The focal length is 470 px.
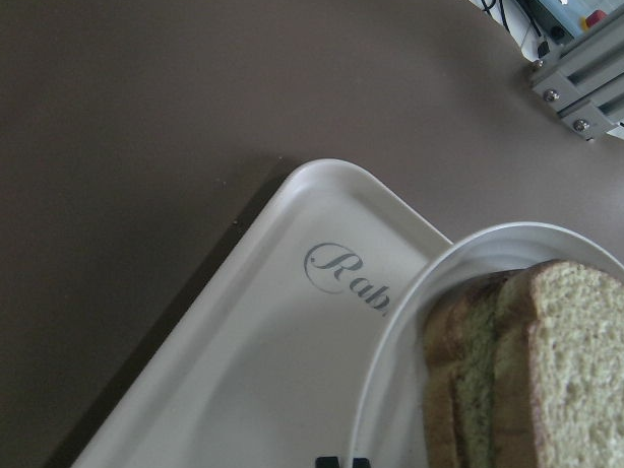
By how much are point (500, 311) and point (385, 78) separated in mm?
168

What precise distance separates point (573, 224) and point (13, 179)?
1.060 ft

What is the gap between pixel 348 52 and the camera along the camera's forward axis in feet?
0.92

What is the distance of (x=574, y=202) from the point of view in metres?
0.33

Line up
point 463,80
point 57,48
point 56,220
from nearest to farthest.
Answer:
point 56,220
point 57,48
point 463,80

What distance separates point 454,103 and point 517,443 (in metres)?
0.22

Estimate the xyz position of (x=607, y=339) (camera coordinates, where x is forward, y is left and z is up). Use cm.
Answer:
(17.4, -10.8, -3.9)

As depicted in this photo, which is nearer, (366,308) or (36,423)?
(36,423)

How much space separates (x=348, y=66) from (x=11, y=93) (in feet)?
0.56

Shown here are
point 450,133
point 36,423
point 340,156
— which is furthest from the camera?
point 450,133

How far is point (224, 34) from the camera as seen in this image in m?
0.24

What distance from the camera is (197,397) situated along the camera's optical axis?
0.595 feet

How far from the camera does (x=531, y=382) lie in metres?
0.15

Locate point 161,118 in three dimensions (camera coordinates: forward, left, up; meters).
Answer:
(0.214, 0.068, 0.053)

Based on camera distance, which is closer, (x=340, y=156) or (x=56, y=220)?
(x=56, y=220)

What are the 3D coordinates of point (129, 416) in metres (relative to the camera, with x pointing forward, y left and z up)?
(0.163, 0.063, -0.063)

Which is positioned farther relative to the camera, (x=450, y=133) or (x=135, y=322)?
(x=450, y=133)

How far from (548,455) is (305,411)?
93 mm

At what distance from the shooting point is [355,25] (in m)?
0.29

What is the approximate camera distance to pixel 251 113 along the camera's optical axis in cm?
23.6

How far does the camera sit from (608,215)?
341 millimetres

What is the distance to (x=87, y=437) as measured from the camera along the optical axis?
163 mm

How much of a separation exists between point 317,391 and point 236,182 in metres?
0.10
